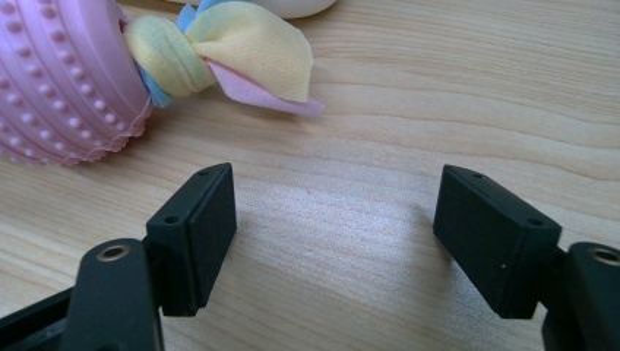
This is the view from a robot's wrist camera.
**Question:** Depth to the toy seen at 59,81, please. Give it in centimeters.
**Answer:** 8.1 cm.

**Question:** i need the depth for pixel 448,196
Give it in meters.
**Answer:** 0.085 m.

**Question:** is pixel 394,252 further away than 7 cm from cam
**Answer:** Yes.

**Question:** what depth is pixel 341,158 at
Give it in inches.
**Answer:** 4.6 in.

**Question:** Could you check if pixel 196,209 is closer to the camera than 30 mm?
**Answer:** No.

